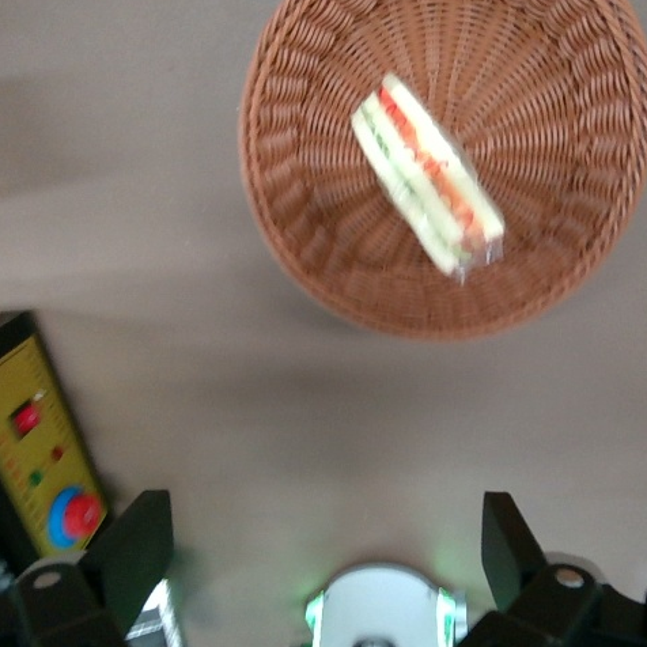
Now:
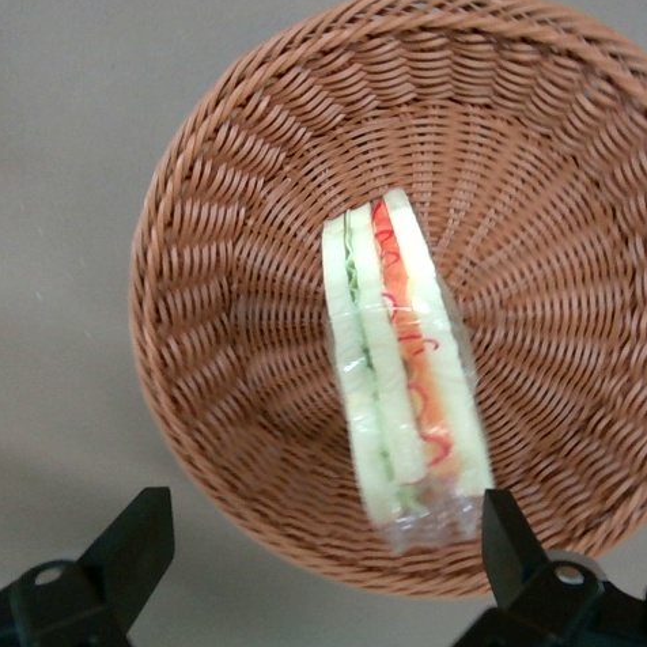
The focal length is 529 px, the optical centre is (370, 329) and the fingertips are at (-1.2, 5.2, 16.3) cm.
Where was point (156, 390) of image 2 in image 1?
[291, 263]
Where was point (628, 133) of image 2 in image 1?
out of view
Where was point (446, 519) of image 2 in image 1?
[484, 255]
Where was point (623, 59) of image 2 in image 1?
out of view
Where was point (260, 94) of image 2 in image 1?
[282, 49]
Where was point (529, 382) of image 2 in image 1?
[522, 170]
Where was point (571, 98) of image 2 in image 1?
out of view
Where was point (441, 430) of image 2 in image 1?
[464, 208]
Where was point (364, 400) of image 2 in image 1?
[417, 211]
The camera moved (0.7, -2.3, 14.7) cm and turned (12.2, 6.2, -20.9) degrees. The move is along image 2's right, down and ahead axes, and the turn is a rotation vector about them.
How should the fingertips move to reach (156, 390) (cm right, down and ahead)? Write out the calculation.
Match in image 1: (291, 263)
Lens distortion: small
Without the rotation = (291, 263) rotated by (-12.2, -6.2, 20.9) degrees = (242, 339)
Disparity in x = 242 − 156 = 86 px
Pixels from centre = 242 − 370 = -128 px
Depth = (focal length × move right − pixels from centre × move ahead) ÷ disparity = (529 × 0.7 − (-128) × 14.7) ÷ 86 = (370.3 − (-1881.6)) ÷ 86 = 2251.9 ÷ 86 = 26.2 cm
Right of the camera = (x − centre x) × depth ÷ focal length = (156 − 370) × 26.2 ÷ 529 = -10.6 cm
Down from the camera = (y − centre y) × depth ÷ focal length = (390 − 329) × 26.2 ÷ 529 = 3.0 cm
From the fingertips = (right, down, depth) − fingertips = (-10.6, 3.0, 26.2) − (-1.2, 5.2, 16.3) = (-9.4, -2.2, 9.9) cm
Between the fingers? no
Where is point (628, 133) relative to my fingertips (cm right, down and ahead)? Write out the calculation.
Match in image 1: out of view, so can't triangulate
Depth ≈ 23.7 cm
Right of the camera = (x − centre x) × depth ÷ focal length = (628 − 370) × 23.7 ÷ 529 = 11.6 cm
Down from the camera = (y − centre y) × depth ÷ focal length = (133 − 329) × 23.7 ÷ 529 = -8.8 cm
From the fingertips = (right, down, depth) − fingertips = (11.6, -8.8, 23.7) − (-1.2, 5.2, 16.3) = (12.8, -14.0, 7.4) cm
Between the fingers? no
